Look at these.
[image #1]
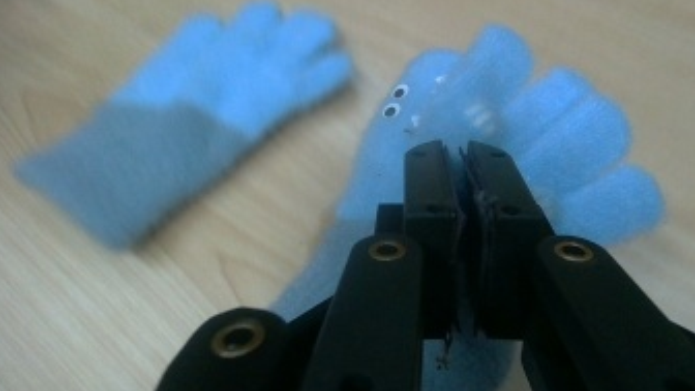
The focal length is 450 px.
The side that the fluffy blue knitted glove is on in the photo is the left.
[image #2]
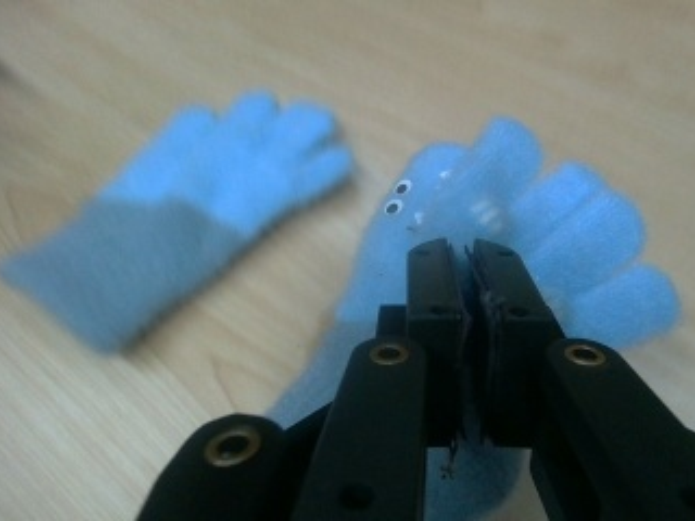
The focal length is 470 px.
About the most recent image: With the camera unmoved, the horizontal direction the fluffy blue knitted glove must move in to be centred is right.
